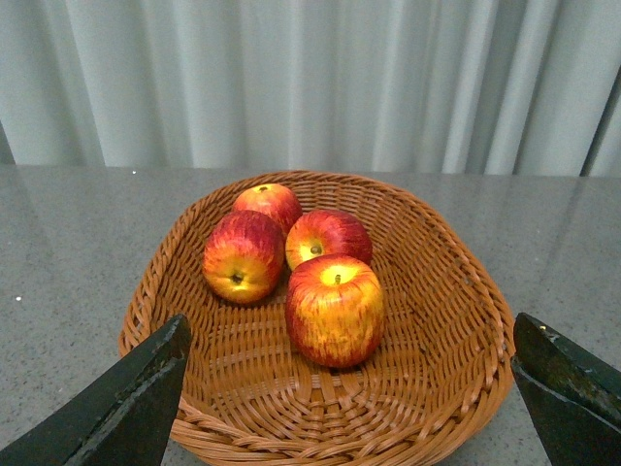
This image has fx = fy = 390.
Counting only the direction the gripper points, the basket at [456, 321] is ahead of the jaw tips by twelve centimetres.
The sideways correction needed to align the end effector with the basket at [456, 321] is nine centimetres to the right.
